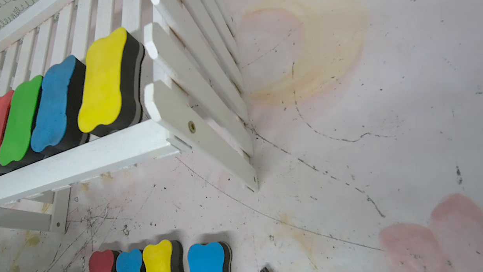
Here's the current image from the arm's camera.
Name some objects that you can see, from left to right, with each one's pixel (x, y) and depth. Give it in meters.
blue eraser: [56, 130]; 0.183 m
yellow eraser: [110, 103]; 0.164 m

